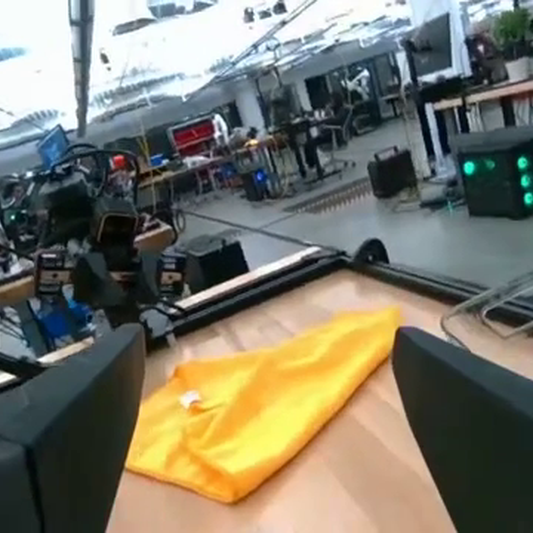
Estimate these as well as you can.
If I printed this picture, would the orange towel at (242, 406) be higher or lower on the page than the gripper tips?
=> lower
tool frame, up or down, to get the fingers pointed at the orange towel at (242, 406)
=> down
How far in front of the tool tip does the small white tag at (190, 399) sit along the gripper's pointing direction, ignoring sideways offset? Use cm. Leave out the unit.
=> 35.4
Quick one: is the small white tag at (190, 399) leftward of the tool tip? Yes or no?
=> yes
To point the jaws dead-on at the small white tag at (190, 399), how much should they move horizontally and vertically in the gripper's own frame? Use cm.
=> 6.2 to the left; 27.0 down
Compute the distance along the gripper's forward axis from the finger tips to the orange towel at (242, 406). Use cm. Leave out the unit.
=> 29.8
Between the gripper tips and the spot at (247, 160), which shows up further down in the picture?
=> the gripper tips
